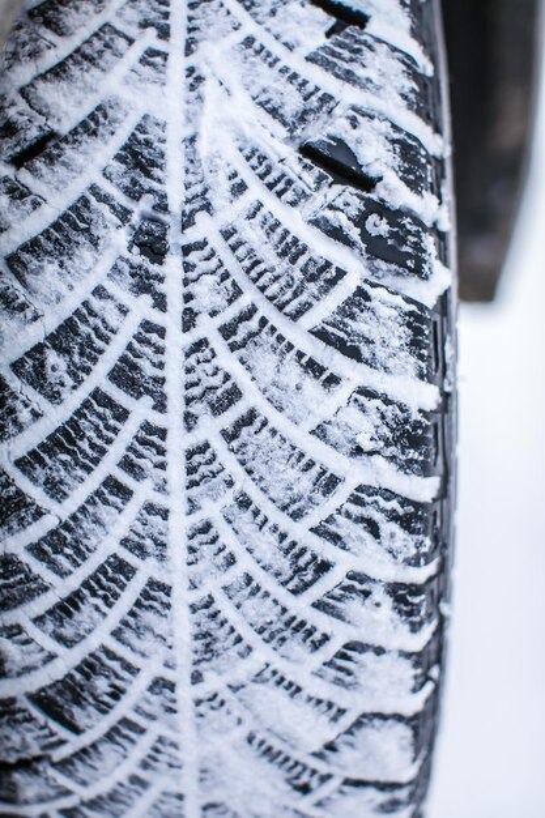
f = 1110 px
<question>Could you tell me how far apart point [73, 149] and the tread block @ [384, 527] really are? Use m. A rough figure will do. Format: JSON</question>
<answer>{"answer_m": 0.19}</answer>
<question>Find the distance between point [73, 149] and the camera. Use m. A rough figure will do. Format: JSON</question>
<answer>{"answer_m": 0.42}</answer>
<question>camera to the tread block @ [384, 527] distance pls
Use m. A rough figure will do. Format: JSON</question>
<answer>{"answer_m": 0.43}</answer>
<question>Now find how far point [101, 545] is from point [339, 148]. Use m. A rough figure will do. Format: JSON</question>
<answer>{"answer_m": 0.18}</answer>
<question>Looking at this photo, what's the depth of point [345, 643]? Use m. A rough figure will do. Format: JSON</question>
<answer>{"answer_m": 0.44}</answer>
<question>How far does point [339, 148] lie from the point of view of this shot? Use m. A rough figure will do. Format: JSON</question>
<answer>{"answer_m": 0.42}</answer>
